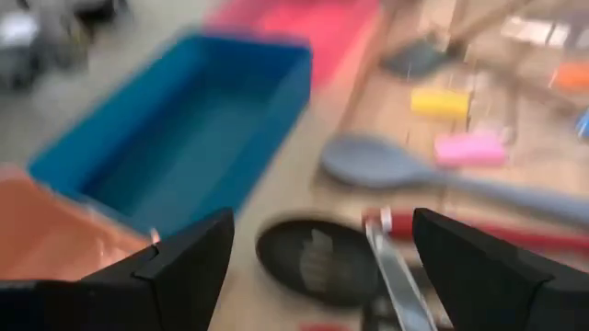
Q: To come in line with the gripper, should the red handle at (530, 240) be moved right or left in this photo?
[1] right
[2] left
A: [2] left
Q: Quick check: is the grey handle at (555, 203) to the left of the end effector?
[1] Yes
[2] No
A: [2] No
